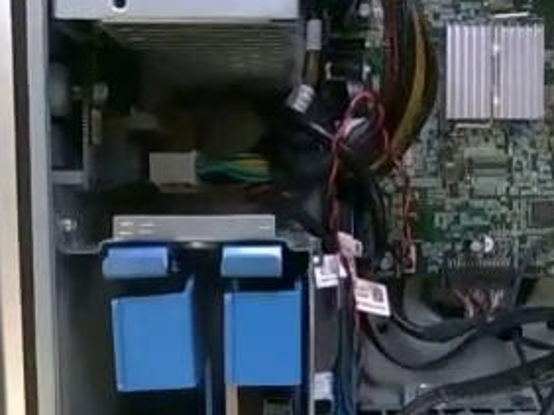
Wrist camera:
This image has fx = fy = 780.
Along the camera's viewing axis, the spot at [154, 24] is 8.2 inches out.
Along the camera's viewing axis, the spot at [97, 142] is 9.3 inches out.
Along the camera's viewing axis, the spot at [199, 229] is 8.4 inches out.
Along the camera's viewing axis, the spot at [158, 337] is 8.5 inches out.
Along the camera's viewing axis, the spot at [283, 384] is 8.4 inches out.
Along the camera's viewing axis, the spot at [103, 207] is 9.3 inches out.
